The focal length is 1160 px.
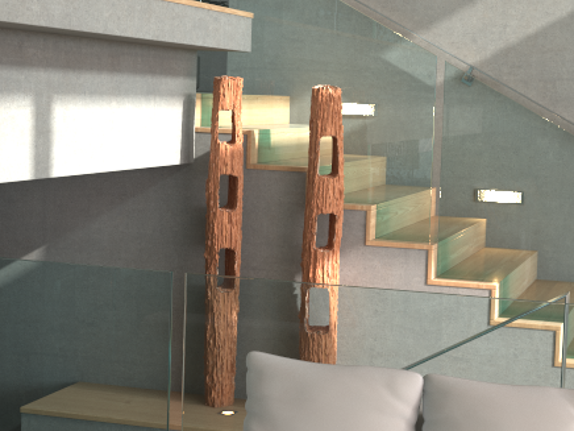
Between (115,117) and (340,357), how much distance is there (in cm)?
201

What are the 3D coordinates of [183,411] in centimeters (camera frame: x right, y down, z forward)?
(-33, 64, 392)

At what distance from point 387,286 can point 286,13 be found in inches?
57.9

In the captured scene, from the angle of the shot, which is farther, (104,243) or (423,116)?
(104,243)

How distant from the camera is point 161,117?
568cm

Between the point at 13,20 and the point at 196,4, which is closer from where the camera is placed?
the point at 13,20

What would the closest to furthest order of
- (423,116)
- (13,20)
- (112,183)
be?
1. (13,20)
2. (423,116)
3. (112,183)

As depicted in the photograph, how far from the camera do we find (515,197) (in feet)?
18.3

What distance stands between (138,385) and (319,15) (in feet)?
8.33

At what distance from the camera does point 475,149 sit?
563 centimetres

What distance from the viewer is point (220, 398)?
12.7 feet

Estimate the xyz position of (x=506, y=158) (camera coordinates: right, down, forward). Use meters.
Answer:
(1.07, -0.28, 5.58)

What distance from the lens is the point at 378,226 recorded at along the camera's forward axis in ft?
19.2

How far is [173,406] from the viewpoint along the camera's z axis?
233 inches

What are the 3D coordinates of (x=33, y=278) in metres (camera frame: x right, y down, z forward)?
(-0.85, 0.21, 4.07)

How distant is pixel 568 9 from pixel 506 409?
170 inches

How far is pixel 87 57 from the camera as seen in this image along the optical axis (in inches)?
197

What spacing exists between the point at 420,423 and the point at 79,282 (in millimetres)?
1433

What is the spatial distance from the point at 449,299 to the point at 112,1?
6.18ft

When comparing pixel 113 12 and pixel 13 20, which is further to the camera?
pixel 113 12

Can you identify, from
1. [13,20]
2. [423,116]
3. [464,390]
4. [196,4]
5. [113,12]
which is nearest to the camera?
[464,390]

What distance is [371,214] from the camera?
577 centimetres

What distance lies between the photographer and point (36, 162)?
470cm
